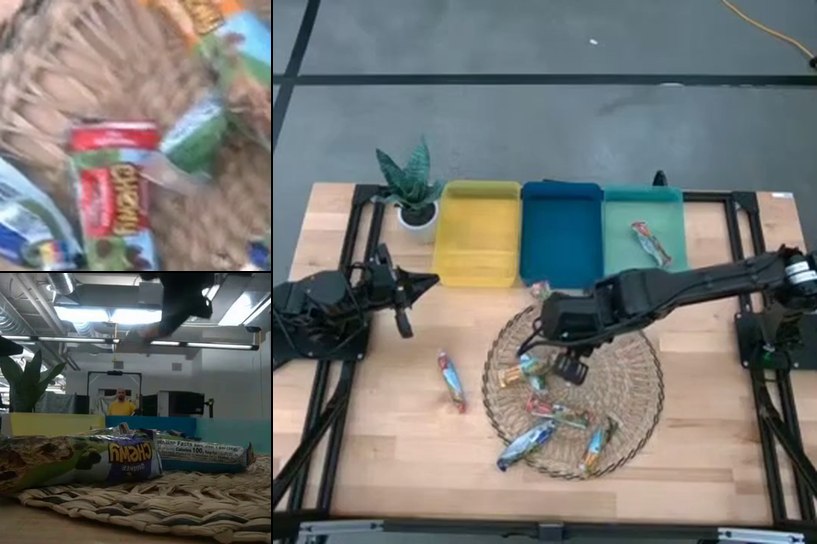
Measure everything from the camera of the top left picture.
<question>the depth at pixel (219, 181)?</question>
<answer>roughly 26.9 cm</answer>
<question>Depth estimate for pixel (237, 9), please.</question>
<answer>roughly 24.7 cm</answer>
<question>How far does the camera sit from pixel (129, 226)?</question>
<answer>roughly 26.4 cm</answer>
